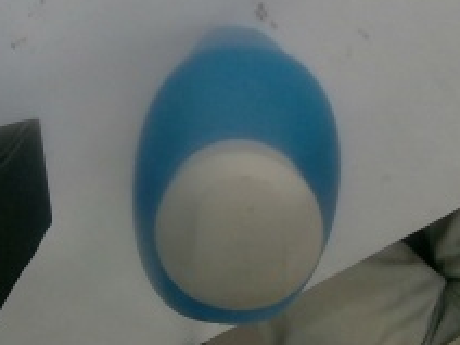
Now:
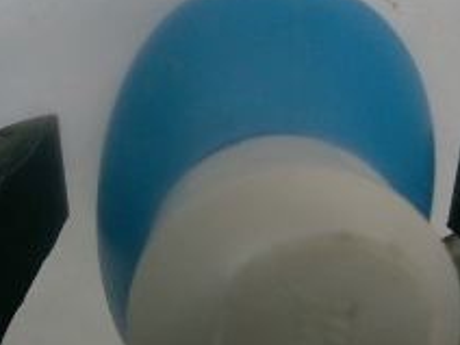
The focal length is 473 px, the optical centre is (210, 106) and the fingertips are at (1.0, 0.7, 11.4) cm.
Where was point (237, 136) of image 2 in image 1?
[220, 139]
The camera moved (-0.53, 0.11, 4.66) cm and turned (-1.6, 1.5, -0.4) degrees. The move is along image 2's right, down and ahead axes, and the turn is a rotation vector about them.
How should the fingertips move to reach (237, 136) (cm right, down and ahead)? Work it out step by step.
Match in image 1: (220, 139)
Lens distortion: small
With the camera's turn undone = (220, 139) rotated by (1.6, -1.5, 0.4) degrees = (207, 126)
Shift in x = 207 − 237 = -30 px
Pixels from centre = 207 − 210 = -3 px
Depth = (focal length × move right − pixels from centre × move ahead) / shift = (473 × (-0.53) − (-3) × 4.66) / (-30) = (-250.69 − (-13.98)) / (-30) = -236.71 / (-30) = 7.9 cm
Right of the camera = (x − centre x) × depth / focal length = (237 − 210) × 7.9 / 473 = 0.5 cm
Down from the camera = (y − centre y) × depth / focal length = (136 − 106) × 7.9 / 473 = 0.5 cm
From the fingertips = (right, down, depth) − fingertips = (0.5, 0.5, 7.9) − (1.0, 0.7, 11.4) = (-0.5, -0.2, -3.5) cm
Would the fingertips close on that exact spot? maybe
